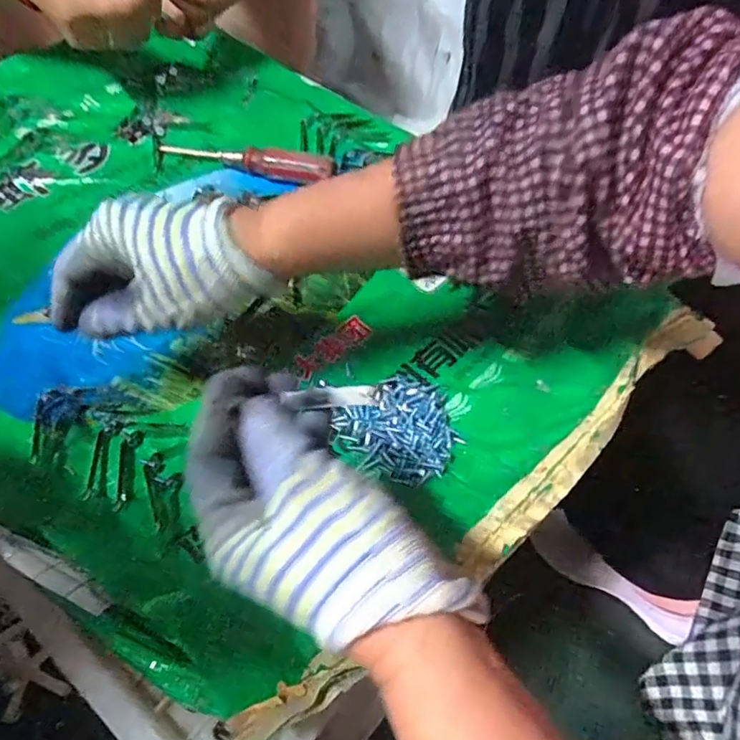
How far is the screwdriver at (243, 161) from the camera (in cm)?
50.9
